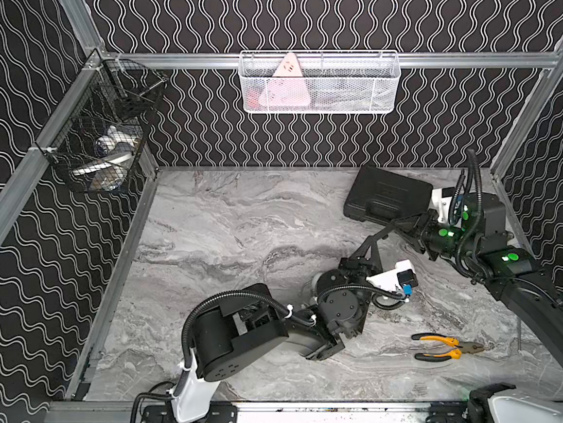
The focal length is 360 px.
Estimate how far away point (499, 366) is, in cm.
83.7
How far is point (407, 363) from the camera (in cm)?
84.4
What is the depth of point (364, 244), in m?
0.785
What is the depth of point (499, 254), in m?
0.581
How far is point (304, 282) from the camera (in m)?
0.964
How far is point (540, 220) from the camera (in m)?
1.039
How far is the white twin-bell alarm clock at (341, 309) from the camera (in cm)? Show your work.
Edges: (321, 319), (361, 299)
Real span ~ 7.7 cm
Apparent span = sqrt((361 - 321)**2 + (319 - 299)**2) = 45 px
Distance = focal length * real span / apparent span = 360 * 7.7 / 45 = 61.6 cm
